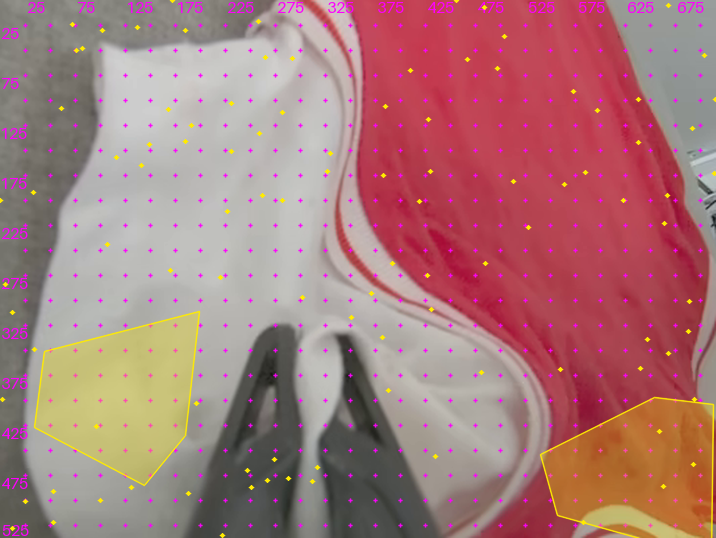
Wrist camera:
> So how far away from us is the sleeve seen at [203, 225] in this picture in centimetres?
About 11.9 centimeters
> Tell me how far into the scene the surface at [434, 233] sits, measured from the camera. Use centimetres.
About 17.9 centimeters
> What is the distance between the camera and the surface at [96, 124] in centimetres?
About 11.2 centimeters
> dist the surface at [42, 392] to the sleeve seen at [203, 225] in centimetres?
About 4.0 centimeters
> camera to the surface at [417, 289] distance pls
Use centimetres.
About 16.0 centimeters
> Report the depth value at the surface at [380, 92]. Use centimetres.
About 16.8 centimeters
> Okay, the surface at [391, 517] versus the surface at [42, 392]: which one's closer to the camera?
The surface at [391, 517]
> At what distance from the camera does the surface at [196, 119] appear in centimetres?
About 12.1 centimeters
